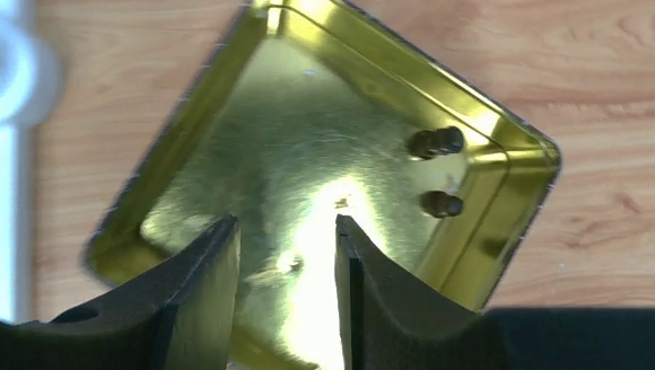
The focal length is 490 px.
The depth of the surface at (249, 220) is 266 millimeters.
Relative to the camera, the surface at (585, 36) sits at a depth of 303 millimeters.
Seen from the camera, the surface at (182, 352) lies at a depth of 79 millimeters.
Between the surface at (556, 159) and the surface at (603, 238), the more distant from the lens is the surface at (603, 238).
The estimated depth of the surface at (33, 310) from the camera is 251 millimeters.
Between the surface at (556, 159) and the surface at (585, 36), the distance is 113 millimeters.
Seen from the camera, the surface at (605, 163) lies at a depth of 305 millimeters.
